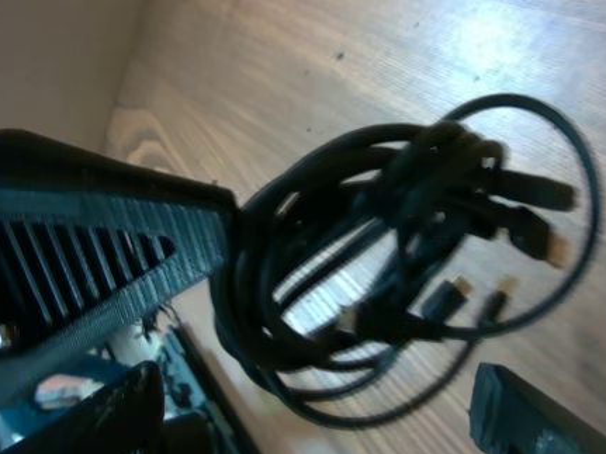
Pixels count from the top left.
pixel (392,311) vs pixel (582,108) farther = pixel (582,108)
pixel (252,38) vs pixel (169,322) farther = pixel (169,322)
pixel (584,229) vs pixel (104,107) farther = pixel (104,107)
